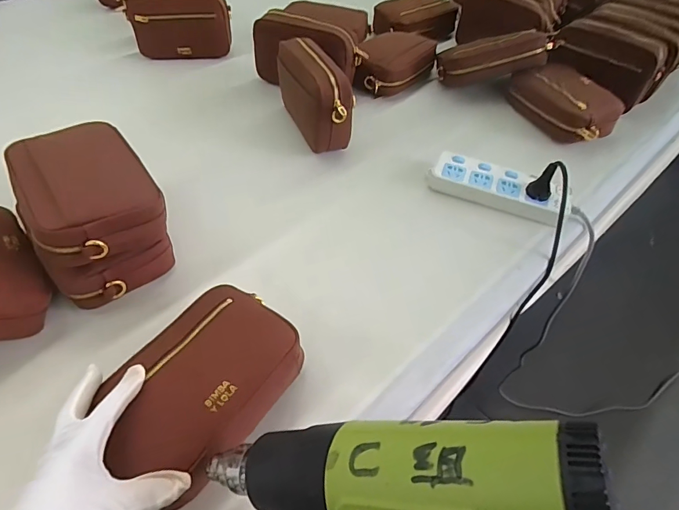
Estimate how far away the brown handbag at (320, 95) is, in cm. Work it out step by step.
Edge pixels: (300, 37), (327, 152)
Actual size ≈ 19.1 cm
Apparent size = sqrt((327 - 300)^2 + (152 - 37)^2) = 118 px
Focal length ≈ 430 px
Distance = focal length * actual size / apparent size = 430 * 19.1 / 118 = 69.6 cm
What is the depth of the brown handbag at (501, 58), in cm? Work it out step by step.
Edge pixels: (437, 70), (552, 43)
Actual size ≈ 22.1 cm
Apparent size = sqrt((552 - 437)^2 + (70 - 43)^2) = 118 px
Distance = focal length * actual size / apparent size = 430 * 22.1 / 118 = 80.5 cm
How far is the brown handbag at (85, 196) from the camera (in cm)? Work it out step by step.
Edge pixels: (19, 216), (154, 180)
Actual size ≈ 16.2 cm
Apparent size = sqrt((154 - 19)^2 + (216 - 180)^2) = 140 px
Distance = focal length * actual size / apparent size = 430 * 16.2 / 140 = 49.8 cm
